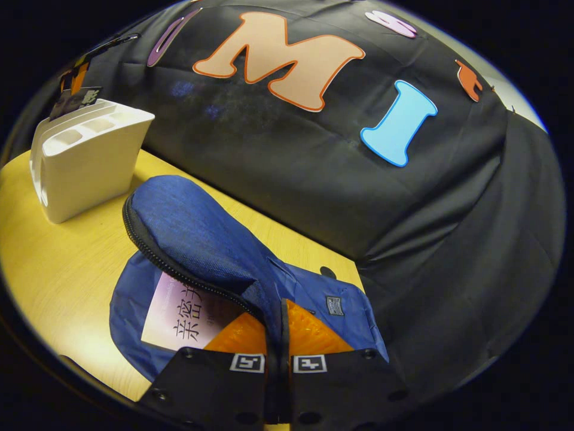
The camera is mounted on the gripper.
closer one? the surface at x=265, y=364 / the surface at x=295, y=310
surface at x=265, y=364
What is the distance between the camera and the surface at x=130, y=167 (millimetres)? Leave out the unit.
262
Is the surface at x=165, y=147 nearer to the point the photo was taken from than the surface at x=312, y=105?
No.
what depth is the surface at x=385, y=176 at
Use millimetres. Leave out the unit.
474
Need depth of the surface at x=368, y=235 from the camera. Use millimetres. Leave out the unit.
566
